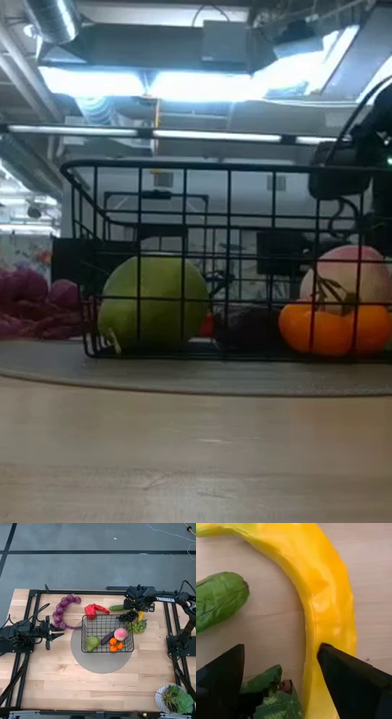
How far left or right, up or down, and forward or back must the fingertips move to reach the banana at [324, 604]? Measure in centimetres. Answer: right: 2.5, up: 2.6, forward: 1.1
